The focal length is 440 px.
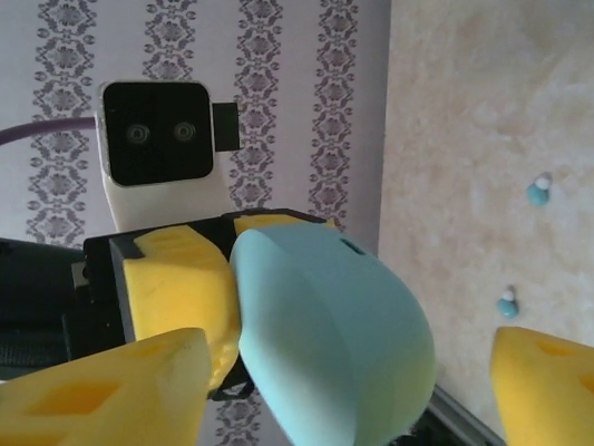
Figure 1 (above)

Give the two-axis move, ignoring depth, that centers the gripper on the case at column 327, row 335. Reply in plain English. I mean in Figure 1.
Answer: You point straight at the case at column 327, row 335 after moving 0.5 cm left and 1.2 cm up.
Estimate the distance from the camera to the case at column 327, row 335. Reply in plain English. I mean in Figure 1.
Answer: The case at column 327, row 335 is at a depth of 8.1 cm.
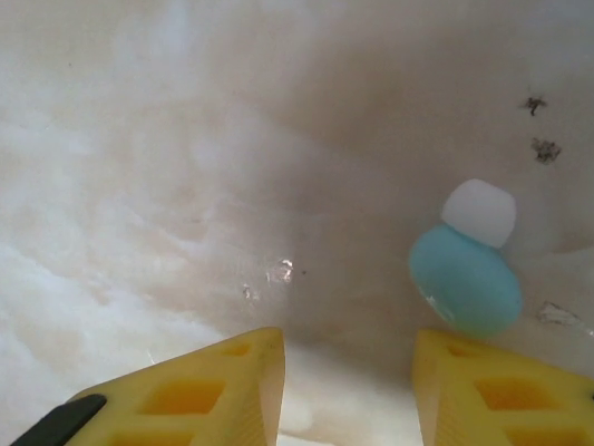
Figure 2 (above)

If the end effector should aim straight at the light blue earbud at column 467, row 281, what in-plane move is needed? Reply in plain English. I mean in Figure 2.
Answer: Aiming the tool tip at the light blue earbud at column 467, row 281 without moving forward requires 2.2 cm right and 1.9 cm up.
